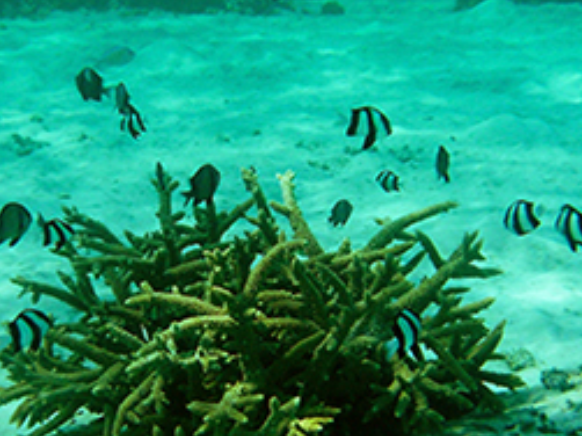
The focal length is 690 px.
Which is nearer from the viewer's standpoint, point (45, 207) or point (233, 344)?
point (233, 344)

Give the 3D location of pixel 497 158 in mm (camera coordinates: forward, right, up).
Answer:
(8901, 2624, 729)

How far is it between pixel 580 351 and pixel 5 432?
3834 millimetres

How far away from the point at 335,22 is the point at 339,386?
44.5 ft

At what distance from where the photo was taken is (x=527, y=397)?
3.66 m

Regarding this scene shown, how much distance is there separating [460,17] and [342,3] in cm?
336

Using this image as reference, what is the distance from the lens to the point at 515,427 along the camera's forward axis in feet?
10.1

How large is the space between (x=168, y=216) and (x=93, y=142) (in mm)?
6188

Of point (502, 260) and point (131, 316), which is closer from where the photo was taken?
point (131, 316)

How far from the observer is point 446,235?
6.92 meters

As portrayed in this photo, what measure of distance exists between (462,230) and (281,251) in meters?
3.98

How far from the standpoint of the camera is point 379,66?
12.7 meters

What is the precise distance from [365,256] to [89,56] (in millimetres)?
10813

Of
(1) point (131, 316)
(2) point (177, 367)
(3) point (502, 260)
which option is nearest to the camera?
(2) point (177, 367)

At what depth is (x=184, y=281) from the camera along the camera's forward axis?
387 centimetres

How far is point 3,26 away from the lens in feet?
50.5

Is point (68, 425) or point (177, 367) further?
point (68, 425)

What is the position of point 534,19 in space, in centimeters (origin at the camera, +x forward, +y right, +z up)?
(1553, 532, 429)

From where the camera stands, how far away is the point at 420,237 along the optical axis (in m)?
3.71

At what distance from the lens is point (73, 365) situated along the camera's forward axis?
3.49 metres

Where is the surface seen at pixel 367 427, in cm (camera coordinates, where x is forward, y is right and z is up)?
(337, 38, -105)

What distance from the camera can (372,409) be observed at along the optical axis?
3.11 metres

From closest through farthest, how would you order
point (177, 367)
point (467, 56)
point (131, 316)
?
point (177, 367) → point (131, 316) → point (467, 56)
